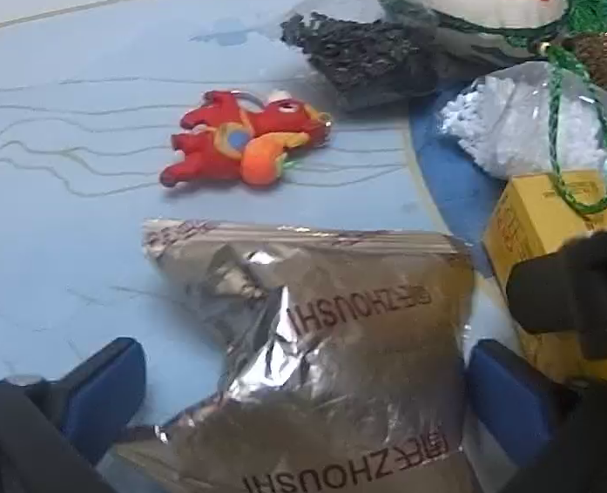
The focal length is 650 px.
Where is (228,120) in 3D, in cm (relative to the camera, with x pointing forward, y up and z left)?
(21.2, 4.2, 2.5)

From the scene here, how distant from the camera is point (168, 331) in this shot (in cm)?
18.3

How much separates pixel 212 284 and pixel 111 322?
0.051 metres

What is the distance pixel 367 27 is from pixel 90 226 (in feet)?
0.376

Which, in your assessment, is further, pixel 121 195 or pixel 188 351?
pixel 121 195

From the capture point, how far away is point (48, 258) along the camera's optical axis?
0.196 metres

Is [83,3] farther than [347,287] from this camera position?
Yes

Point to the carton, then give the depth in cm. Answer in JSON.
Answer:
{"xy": [542, 231], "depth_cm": 16.4}

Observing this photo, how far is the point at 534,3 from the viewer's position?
0.696 ft

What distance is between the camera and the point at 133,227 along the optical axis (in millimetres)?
204

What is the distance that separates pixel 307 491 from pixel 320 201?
0.106 metres

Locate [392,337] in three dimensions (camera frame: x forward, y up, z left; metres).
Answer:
(0.141, -0.020, -0.019)

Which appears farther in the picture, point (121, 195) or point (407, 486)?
point (121, 195)

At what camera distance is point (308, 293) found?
0.466 feet

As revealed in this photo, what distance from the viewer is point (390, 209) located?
210mm

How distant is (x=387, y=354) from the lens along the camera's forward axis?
0.139 metres

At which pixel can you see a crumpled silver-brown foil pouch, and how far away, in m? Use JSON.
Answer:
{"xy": [325, 371], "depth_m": 0.133}

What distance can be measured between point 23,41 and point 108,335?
0.156m

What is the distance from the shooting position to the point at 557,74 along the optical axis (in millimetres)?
176
